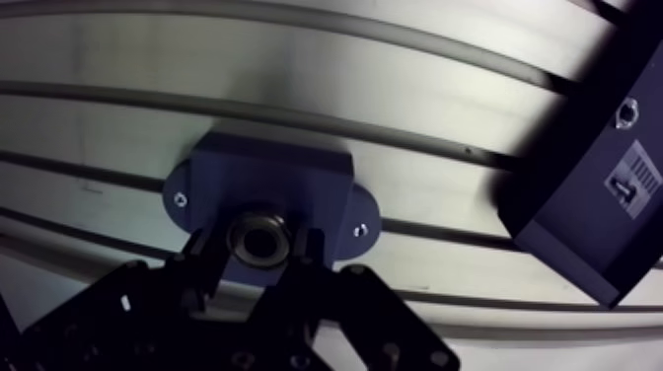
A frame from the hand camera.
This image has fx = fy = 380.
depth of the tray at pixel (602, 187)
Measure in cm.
Around 18.5 centimetres.

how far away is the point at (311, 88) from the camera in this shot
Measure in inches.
That's 6.8 inches.

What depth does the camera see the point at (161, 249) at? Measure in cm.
The depth is 22.3 centimetres.

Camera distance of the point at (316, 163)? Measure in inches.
It's roughly 6.8 inches from the lens.

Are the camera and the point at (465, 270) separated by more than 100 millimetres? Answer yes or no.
yes

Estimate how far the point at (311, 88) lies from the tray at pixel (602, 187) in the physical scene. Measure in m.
The distance is about 0.181 metres.

